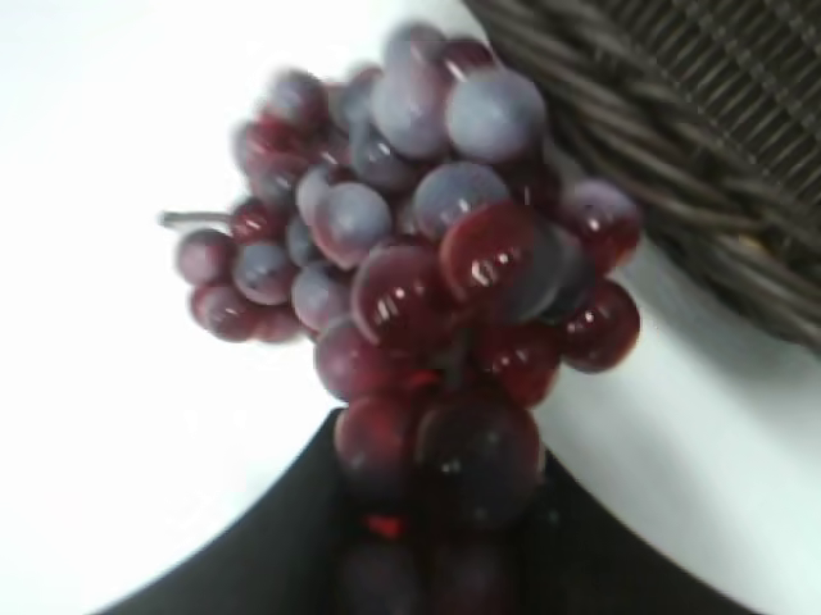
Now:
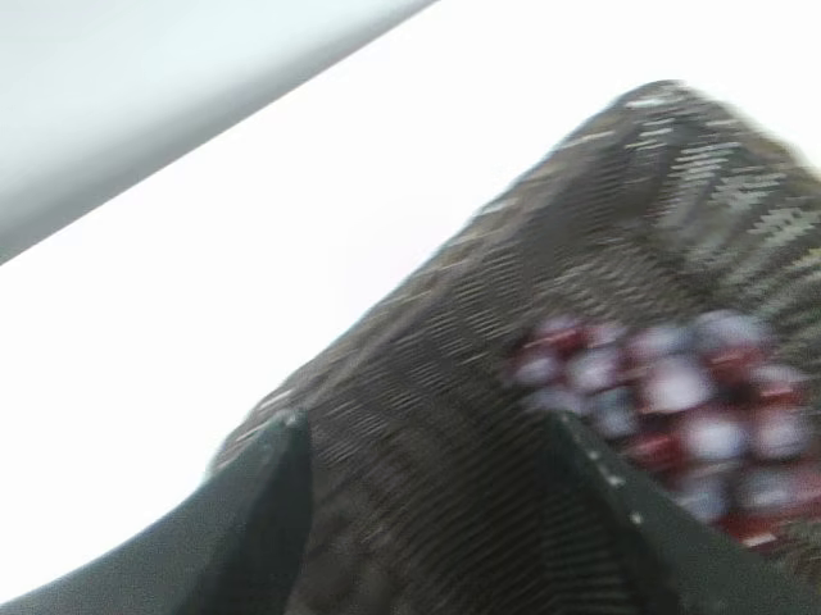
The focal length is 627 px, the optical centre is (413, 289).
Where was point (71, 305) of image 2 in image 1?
out of view
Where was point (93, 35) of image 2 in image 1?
out of view
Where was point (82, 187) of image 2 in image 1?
out of view
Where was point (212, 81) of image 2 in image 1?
out of view
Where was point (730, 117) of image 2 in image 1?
out of view
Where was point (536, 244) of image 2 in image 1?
out of view
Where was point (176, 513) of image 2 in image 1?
on the gripper
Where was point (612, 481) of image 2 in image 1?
on the gripper
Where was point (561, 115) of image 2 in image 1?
out of view
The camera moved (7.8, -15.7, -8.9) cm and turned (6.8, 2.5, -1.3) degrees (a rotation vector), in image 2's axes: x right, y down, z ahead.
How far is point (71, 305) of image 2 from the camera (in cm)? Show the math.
In image 1: out of view, so can't triangulate
Depth ≈ 33.9 cm
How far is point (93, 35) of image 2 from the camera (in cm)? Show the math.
In image 1: out of view, so can't triangulate
Depth ≈ 32.7 cm
